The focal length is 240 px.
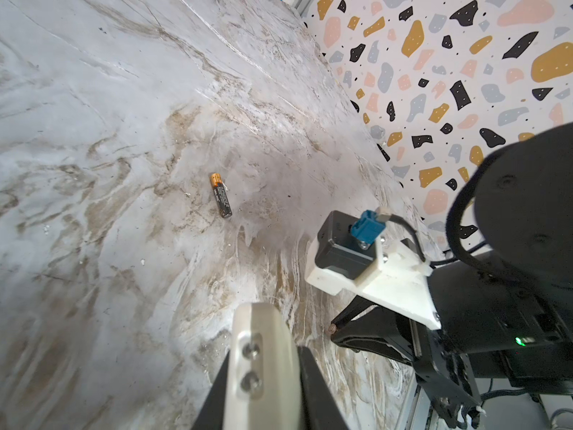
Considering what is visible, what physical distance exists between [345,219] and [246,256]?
0.11 metres

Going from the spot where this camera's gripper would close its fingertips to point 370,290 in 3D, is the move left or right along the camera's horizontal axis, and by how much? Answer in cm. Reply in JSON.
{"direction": "right", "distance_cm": 6.3}

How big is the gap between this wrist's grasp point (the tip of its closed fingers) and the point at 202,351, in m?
0.10

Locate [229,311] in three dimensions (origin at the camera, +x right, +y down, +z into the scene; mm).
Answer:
(-49, 76, 197)

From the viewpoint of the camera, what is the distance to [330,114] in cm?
50.9

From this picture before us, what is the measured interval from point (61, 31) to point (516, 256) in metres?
0.35

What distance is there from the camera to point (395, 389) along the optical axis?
29.3 centimetres

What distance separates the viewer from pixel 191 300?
0.592ft

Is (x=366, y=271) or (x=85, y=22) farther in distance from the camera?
(x=85, y=22)

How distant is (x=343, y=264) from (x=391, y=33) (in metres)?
0.66

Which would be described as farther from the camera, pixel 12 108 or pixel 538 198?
pixel 12 108

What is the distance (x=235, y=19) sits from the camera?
1.376 feet

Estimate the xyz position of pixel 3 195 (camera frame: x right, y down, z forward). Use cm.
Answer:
(-17.3, -1.2, 13.3)

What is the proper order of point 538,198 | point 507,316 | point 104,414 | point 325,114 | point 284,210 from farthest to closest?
point 325,114
point 284,210
point 507,316
point 104,414
point 538,198

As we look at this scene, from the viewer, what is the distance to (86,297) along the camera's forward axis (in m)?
0.14

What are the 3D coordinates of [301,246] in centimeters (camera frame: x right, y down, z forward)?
(1.5, 3.6, 28.8)

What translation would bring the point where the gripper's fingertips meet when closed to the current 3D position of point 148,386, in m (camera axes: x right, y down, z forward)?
(-0.079, 0.047, 0.050)

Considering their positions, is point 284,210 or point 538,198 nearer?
point 538,198

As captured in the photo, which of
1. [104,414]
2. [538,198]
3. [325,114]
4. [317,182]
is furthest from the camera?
[325,114]

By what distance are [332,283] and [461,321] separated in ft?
0.27

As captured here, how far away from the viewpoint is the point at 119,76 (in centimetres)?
22.1

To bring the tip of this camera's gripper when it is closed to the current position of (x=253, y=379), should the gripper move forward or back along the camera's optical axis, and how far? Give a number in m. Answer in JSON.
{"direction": "back", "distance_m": 0.030}

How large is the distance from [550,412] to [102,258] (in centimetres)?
90.2

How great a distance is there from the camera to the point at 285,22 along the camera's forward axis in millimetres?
569

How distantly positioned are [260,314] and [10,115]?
21.8 cm

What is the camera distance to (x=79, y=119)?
0.18m

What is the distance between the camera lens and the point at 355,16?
64.1cm
